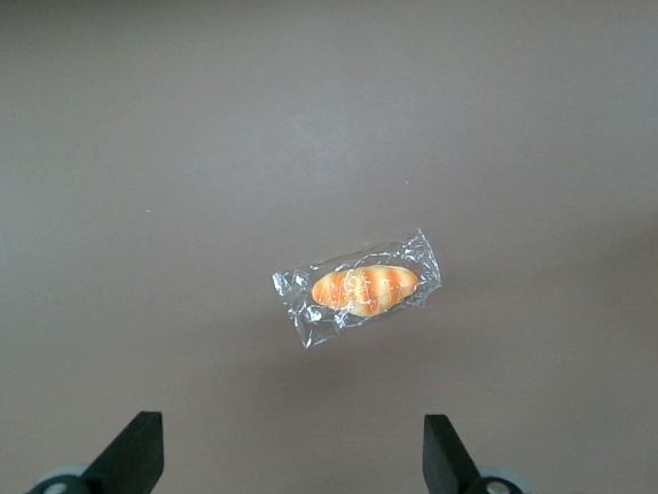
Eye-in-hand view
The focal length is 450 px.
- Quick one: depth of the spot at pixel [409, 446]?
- roughly 593 millimetres
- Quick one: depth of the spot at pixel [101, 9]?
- roughly 532 millimetres
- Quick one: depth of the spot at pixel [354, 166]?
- roughly 554 millimetres
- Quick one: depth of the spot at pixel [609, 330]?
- roughly 579 millimetres
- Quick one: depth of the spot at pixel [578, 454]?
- roughly 596 millimetres
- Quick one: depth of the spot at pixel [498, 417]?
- roughly 589 millimetres
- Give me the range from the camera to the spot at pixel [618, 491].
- roughly 601 millimetres
